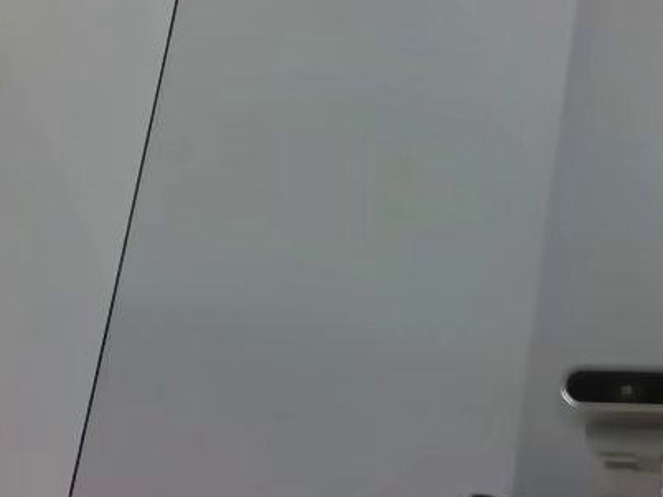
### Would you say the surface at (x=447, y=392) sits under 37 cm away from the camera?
No

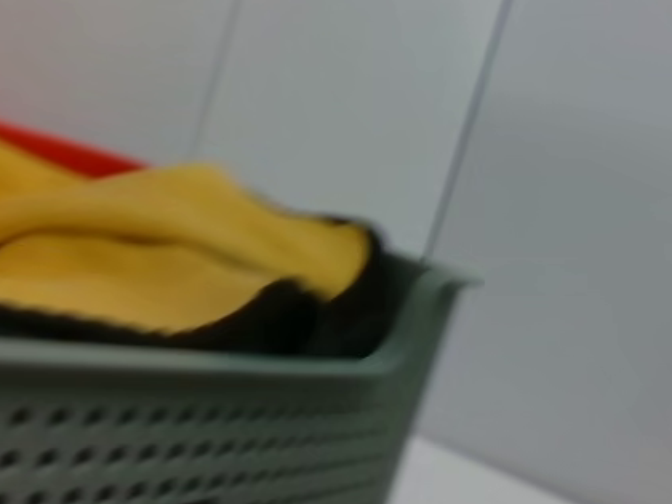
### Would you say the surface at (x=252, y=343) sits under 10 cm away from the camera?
No

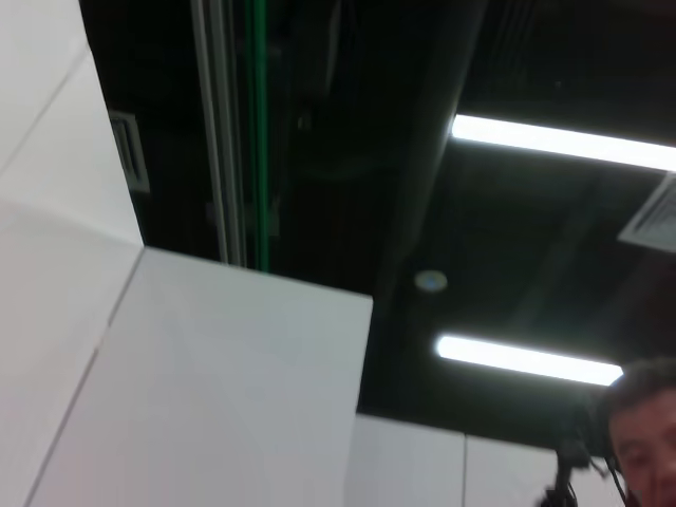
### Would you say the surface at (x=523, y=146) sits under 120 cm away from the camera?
No

